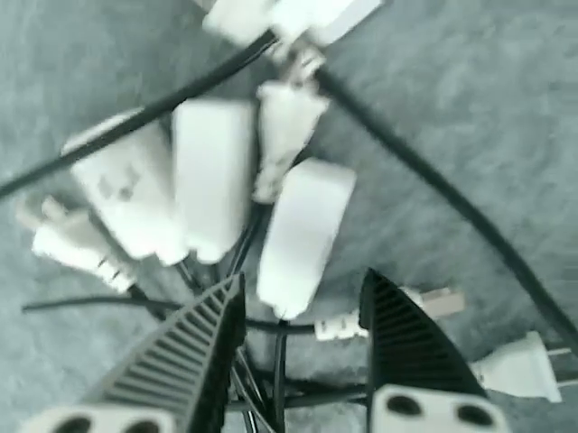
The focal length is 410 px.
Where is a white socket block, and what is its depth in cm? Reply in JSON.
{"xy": [211, 128], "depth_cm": 13.0}
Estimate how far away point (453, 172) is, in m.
0.148
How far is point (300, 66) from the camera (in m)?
0.140
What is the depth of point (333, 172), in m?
0.135
